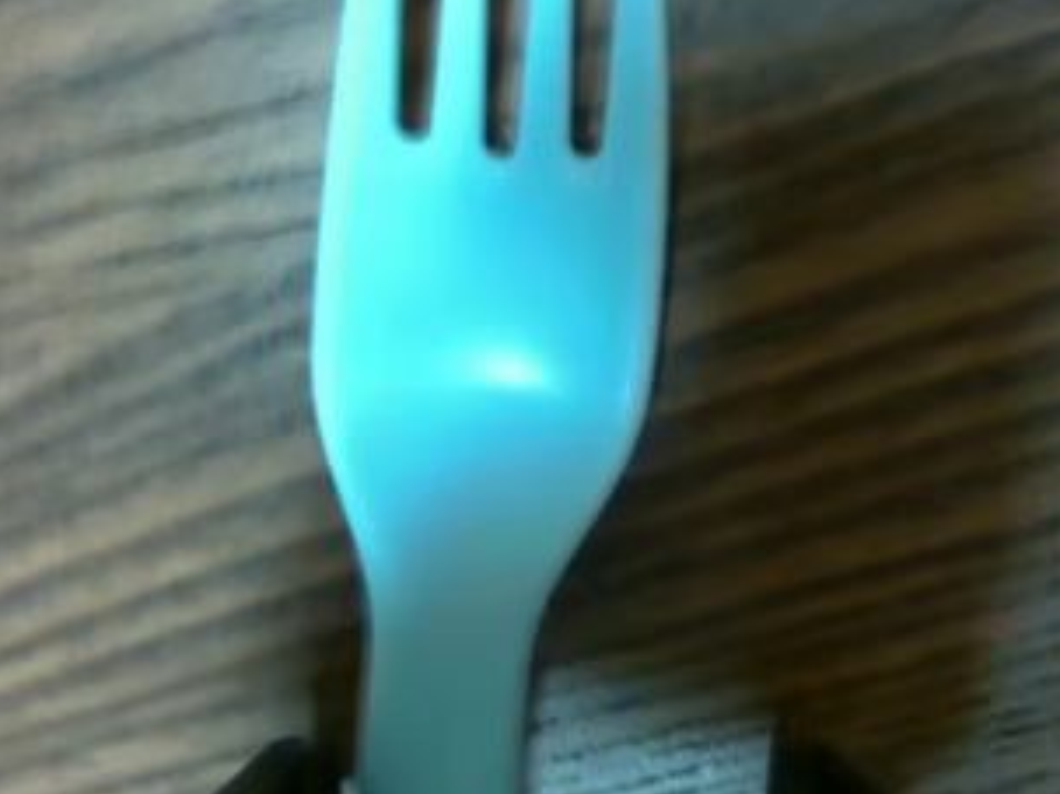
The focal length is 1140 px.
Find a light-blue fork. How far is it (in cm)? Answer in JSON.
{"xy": [491, 253], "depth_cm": 8.3}
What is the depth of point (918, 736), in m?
0.095
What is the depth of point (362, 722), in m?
0.094
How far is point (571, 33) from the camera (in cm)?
8.1
